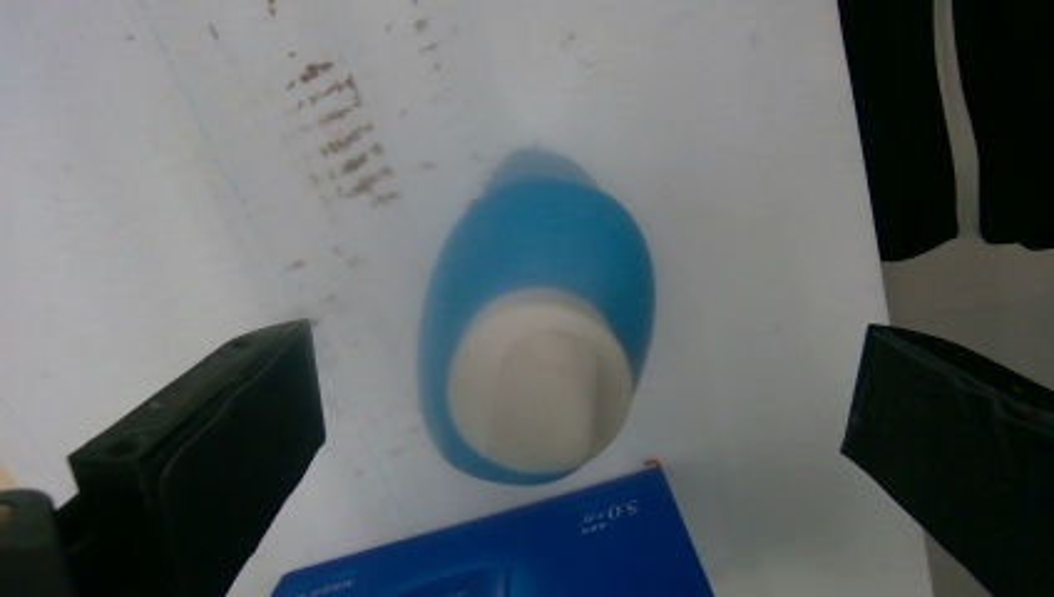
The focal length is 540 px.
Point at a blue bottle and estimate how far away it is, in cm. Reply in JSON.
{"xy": [540, 304], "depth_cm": 9.5}
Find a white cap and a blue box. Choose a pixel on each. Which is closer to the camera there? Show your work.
White cap: at (540, 391), depth ≈ 9.0 cm
Blue box: at (597, 541), depth ≈ 27.7 cm
Comparison: 9.0 < 27.7
Closer: white cap
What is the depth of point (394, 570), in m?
0.30
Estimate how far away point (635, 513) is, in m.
0.29
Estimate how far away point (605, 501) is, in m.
0.30
